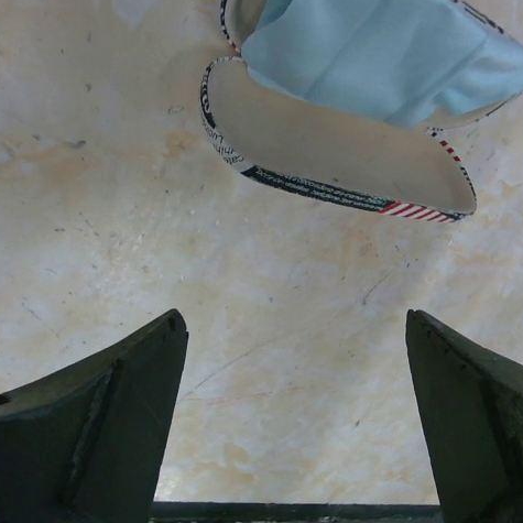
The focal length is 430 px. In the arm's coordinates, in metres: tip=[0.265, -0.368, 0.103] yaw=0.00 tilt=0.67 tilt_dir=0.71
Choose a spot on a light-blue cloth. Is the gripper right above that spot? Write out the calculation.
Light-blue cloth: pixel (388, 57)
Going straight down, the gripper lands at: (207, 233)
Error right in the image ~ 0.075 m
Error up in the image ~ 0.080 m
Image right, in the arm's axes = (cos(yaw), sin(yaw)) = (cos(0.00), sin(0.00)) = (1.000, 0.000)
Image up, in the arm's axes = (-sin(yaw), cos(yaw)) = (0.000, 1.000)
Move = error right * image right + error up * image up = 0.075 * (1.000, 0.000) + 0.080 * (0.000, 1.000) = (0.075, 0.080) m
New position = tip + move = (0.265, -0.368) + (0.075, 0.080) = (0.340, -0.288) m
Length of the move = sqrt(0.075**2 + 0.080**2) = 0.110 m
Lined up (within 0.02 m)? 0.110 >= 0.02, so no
